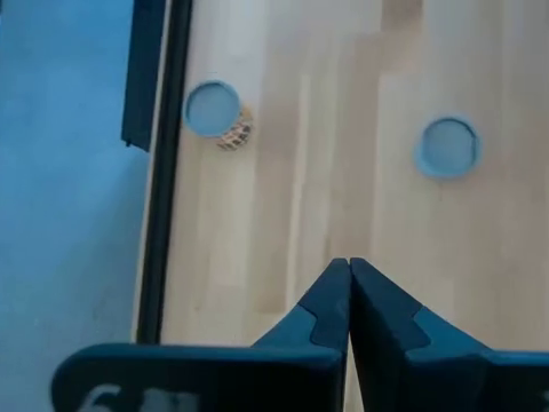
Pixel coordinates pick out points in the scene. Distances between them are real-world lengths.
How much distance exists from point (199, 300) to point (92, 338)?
3.624 feet

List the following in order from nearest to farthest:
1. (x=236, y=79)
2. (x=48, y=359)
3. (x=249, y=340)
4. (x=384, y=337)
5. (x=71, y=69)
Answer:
1. (x=384, y=337)
2. (x=249, y=340)
3. (x=236, y=79)
4. (x=48, y=359)
5. (x=71, y=69)

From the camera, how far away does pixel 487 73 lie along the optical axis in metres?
0.406

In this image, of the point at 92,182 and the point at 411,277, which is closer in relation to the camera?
the point at 411,277

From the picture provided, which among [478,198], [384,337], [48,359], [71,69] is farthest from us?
[71,69]

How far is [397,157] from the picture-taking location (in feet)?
1.373

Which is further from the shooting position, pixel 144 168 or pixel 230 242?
pixel 144 168

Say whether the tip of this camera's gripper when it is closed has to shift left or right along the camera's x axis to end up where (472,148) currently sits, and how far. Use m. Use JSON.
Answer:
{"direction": "right", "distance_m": 0.190}

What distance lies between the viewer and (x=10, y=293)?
1436 mm

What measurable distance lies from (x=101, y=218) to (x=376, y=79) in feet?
4.041

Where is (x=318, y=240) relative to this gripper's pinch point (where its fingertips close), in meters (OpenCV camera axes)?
(0.030, 0.020, 0.320)

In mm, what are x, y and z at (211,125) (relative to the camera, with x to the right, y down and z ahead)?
(-68, -88, 414)

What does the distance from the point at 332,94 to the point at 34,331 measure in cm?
144.8

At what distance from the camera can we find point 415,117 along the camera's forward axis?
419 mm

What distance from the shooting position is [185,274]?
45.7 cm

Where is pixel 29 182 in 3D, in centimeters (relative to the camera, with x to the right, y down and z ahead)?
(-91.6, -8.7, 147.9)

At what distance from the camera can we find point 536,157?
385 millimetres

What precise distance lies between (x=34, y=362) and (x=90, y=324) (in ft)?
0.812

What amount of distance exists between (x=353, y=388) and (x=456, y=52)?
1.333 feet

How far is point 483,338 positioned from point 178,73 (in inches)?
18.66

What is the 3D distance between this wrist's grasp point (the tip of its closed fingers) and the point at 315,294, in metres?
0.032

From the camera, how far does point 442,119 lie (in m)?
0.383

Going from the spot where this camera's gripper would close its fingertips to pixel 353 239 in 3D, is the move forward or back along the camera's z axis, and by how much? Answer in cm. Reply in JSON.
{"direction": "forward", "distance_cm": 31.2}

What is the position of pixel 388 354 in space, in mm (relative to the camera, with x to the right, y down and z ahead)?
(20, 26, 64)

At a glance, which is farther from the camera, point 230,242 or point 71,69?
point 71,69

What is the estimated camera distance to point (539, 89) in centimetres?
39.1

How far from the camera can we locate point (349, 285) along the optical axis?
0.274ft
